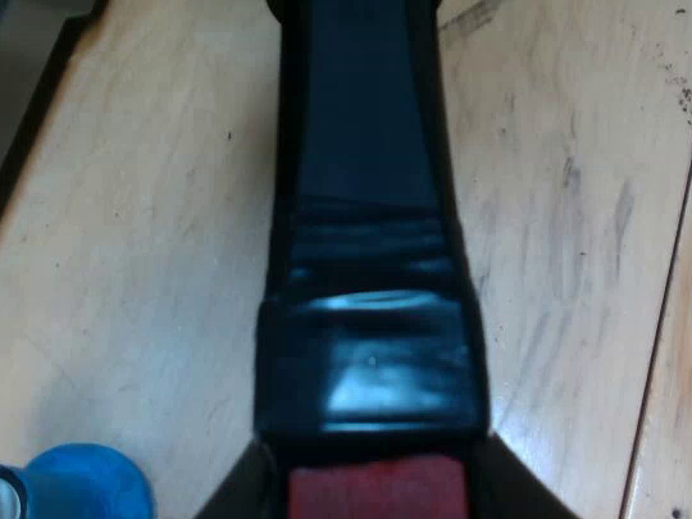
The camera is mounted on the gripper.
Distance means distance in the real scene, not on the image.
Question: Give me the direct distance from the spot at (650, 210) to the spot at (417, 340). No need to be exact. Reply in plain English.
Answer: Approximately 23 cm.

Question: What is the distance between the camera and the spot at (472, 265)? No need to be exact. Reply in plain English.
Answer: Maybe 29 cm.

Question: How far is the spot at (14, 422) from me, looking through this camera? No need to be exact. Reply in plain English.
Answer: That's 28 cm.

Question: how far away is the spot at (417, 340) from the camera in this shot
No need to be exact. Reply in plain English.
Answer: I'd say 9 cm.

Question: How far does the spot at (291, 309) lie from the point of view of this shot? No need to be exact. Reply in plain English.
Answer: Around 9 cm.

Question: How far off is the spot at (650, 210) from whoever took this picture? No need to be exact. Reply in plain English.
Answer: Looks like 29 cm.

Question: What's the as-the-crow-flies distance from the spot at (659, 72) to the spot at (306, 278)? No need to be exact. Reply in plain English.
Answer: That's roughly 27 cm.

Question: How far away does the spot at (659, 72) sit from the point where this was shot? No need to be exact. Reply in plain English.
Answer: The depth is 31 cm.

